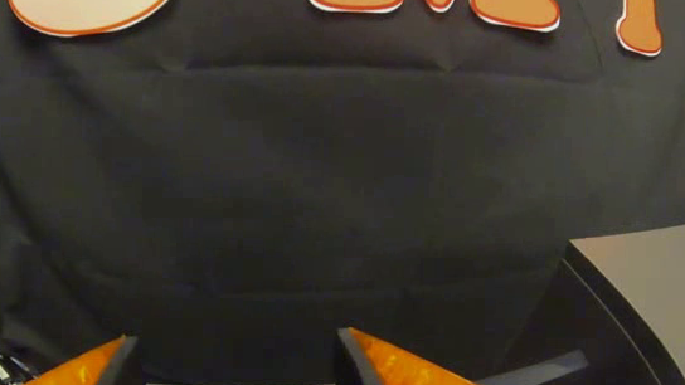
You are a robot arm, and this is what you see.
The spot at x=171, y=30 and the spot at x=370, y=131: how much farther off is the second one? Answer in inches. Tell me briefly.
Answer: Roughly 3.8 inches.
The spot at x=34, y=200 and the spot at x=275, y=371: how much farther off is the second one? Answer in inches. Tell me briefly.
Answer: Roughly 8.5 inches.
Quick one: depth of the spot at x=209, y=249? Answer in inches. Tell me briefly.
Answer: Somewhere near 22.4 inches.
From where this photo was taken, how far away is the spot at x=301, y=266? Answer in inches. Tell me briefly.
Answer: Depth: 23.5 inches.
